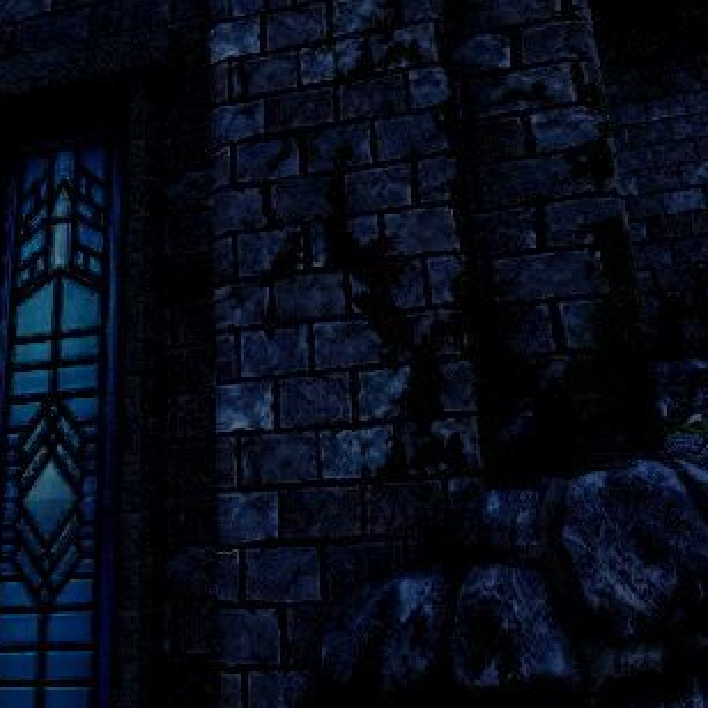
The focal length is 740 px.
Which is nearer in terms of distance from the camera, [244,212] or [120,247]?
[244,212]

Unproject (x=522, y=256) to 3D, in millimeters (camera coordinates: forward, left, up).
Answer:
(2703, -635, 376)

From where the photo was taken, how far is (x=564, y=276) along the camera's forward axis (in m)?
2.66

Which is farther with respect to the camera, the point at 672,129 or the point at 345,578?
the point at 672,129

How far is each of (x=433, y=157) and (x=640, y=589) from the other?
152 cm

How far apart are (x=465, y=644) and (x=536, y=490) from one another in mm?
504

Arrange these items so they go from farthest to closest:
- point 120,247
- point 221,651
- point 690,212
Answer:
1. point 690,212
2. point 120,247
3. point 221,651

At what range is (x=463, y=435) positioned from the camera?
253cm

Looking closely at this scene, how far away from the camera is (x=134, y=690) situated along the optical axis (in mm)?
2913

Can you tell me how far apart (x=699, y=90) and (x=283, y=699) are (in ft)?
15.9

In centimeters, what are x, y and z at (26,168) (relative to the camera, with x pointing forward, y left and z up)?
(355, 159, 92)

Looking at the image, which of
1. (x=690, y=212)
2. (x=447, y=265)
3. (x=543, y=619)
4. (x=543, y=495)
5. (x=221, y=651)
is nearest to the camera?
(x=543, y=619)

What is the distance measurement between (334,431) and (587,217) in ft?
3.94

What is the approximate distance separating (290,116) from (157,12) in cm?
106

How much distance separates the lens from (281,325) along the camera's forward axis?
9.02ft

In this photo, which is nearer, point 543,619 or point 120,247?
point 543,619

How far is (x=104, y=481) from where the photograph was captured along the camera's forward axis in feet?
10.8

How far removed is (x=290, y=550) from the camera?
2.68 metres

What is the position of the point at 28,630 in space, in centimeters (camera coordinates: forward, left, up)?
(332, 131, -107)

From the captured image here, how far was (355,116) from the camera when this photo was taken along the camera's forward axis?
272 centimetres

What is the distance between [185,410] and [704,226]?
395 cm

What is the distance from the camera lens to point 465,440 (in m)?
2.53

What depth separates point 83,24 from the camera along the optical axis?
3.39 metres
